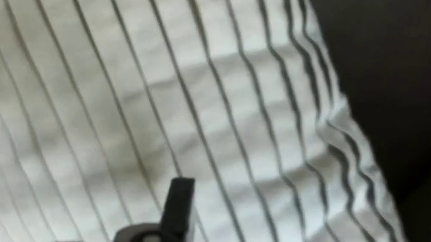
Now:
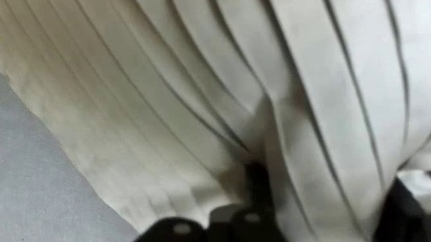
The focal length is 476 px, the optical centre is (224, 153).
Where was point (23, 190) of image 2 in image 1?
out of view
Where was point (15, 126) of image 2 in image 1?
out of view
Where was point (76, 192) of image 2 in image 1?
out of view
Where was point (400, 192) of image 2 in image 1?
moved
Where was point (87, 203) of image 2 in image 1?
out of view
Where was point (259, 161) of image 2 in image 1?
moved
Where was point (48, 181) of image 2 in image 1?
out of view
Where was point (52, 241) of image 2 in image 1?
out of view
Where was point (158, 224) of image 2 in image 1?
on the gripper
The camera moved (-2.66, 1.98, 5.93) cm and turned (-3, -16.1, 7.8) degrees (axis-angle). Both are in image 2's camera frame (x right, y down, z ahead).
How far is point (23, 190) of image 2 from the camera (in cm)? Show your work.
In image 1: out of view, so can't triangulate
Depth ≈ 41.4 cm
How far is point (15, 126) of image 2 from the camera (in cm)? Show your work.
In image 1: out of view, so can't triangulate
Depth ≈ 37.9 cm
